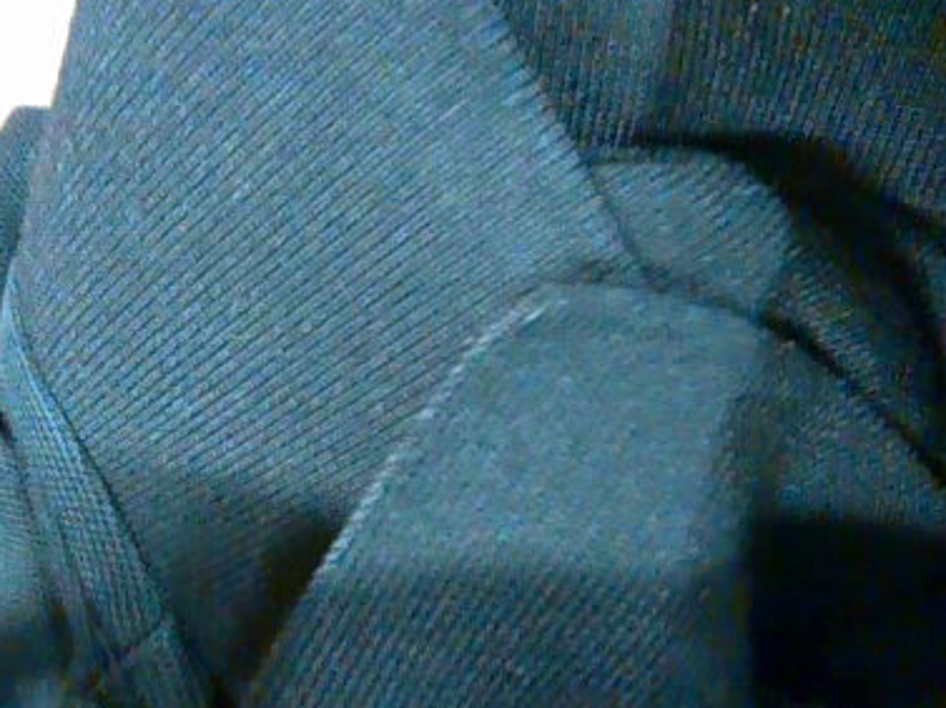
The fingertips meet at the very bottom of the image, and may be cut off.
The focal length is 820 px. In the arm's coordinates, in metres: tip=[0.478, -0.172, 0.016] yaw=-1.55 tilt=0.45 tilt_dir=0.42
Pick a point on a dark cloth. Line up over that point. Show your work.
Dark cloth: at (505, 385)
Where the gripper would land: (344, 704)
Error right in the image ≈ 0.018 m
Error up in the image ≈ 0.038 m
Image right, in the arm's axes = (cos(yaw), sin(yaw)) = (cos(-1.55), sin(-1.55)) = (0.021, -1.000)
Image up, in the arm's axes = (-sin(yaw), cos(yaw)) = (1.000, 0.021)
Move = error right × image right + error up × image up = 0.018 × (0.021, -1.000) + 0.038 × (1.000, 0.021) = (0.038, -0.017) m
New position = tip + move = (0.478, -0.172) + (0.038, -0.017) = (0.516, -0.189) m
Length of the move = √(0.038² + (-0.017)²) = 0.042 m
Lined up before moving (within 0.02 m)? 0.042 ≥ 0.02, so no
